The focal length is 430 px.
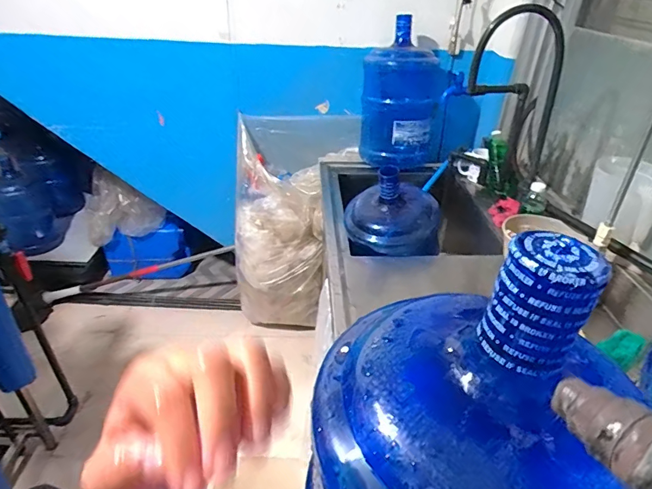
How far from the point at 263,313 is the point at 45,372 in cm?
131.4

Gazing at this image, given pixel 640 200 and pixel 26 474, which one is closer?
pixel 640 200

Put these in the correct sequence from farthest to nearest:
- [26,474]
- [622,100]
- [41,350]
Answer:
[41,350], [26,474], [622,100]

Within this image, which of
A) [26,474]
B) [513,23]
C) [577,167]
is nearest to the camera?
[577,167]

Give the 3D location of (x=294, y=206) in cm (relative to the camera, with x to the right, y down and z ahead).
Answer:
(-13.0, -15.4, 177.7)

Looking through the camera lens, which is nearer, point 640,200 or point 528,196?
point 640,200

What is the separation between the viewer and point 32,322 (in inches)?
92.34

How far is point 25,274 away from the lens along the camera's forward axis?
4.244ft

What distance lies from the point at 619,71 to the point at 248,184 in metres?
1.27

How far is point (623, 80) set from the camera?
1101 mm

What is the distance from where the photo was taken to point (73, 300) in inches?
92.56

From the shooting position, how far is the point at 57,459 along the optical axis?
5.441ft

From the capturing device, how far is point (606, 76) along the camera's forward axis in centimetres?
115.8

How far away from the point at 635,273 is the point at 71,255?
258.6cm

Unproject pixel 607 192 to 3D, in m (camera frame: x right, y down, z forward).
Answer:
(0.647, -0.120, 0.998)

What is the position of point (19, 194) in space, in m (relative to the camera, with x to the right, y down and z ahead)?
(-1.678, -0.272, 2.378)

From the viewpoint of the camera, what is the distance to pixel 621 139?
110.6 cm

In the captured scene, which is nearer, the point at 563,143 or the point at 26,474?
the point at 563,143

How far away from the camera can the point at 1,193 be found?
2.31 m

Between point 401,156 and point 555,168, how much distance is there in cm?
50.7

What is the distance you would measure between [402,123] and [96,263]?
1.94 metres

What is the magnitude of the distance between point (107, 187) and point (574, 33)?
7.478 feet

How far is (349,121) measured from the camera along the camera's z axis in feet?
5.68
